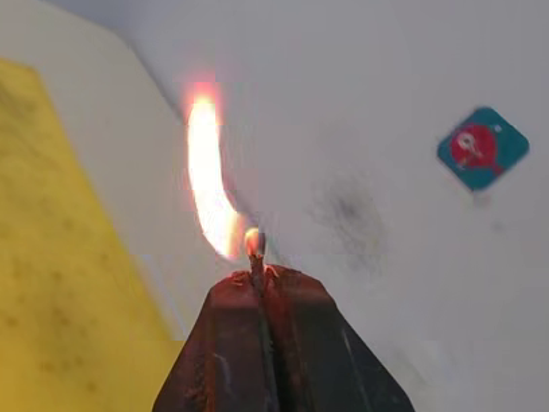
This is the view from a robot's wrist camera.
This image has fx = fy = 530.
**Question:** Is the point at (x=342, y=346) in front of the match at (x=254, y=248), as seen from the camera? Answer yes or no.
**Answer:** yes

